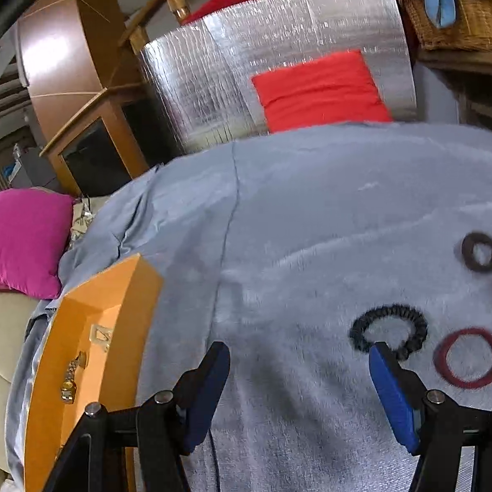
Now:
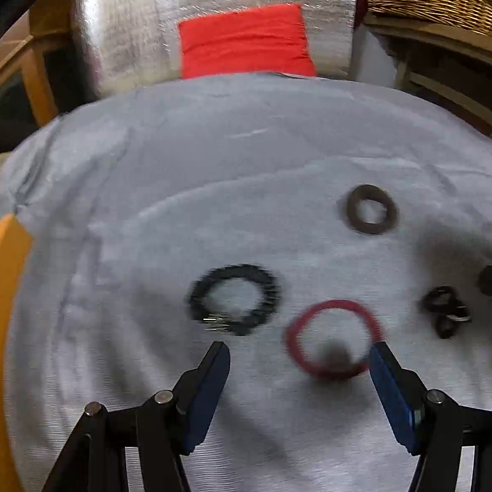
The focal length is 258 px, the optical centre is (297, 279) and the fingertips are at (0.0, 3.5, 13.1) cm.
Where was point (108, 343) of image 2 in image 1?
[268, 374]
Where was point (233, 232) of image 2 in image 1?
[376, 278]
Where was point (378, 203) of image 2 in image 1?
[485, 246]
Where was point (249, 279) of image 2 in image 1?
[400, 316]
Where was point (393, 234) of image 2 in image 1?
out of view
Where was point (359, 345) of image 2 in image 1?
[489, 363]
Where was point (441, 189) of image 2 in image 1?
out of view
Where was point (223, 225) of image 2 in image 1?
[365, 273]
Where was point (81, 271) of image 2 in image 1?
[222, 311]
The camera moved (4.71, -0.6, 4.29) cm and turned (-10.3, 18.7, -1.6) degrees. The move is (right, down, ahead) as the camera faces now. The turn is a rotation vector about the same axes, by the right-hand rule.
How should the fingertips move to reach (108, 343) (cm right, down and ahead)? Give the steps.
Match in image 1: (268, 374)
Lens distortion: too large to triangulate
Depth by eye ≈ 14.2 cm
Right of the camera ≈ -13.4 cm
Down from the camera ≈ 4.5 cm
From the fingertips = (right, down, depth) - fingertips = (-13.4, 4.5, 14.2) - (0.0, 3.5, 13.1) = (-13.4, 1.0, 1.1) cm
Between the fingers? no
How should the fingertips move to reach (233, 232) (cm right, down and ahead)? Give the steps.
Match in image 1: (376, 278)
Lens distortion: too large to triangulate
Depth by eye ≈ 19.7 cm
Right of the camera ≈ -5.1 cm
Down from the camera ≈ -3.7 cm
From the fingertips = (right, down, depth) - fingertips = (-5.1, -3.7, 19.7) - (0.0, 3.5, 13.1) = (-5.1, -7.2, 6.6) cm
Between the fingers? no
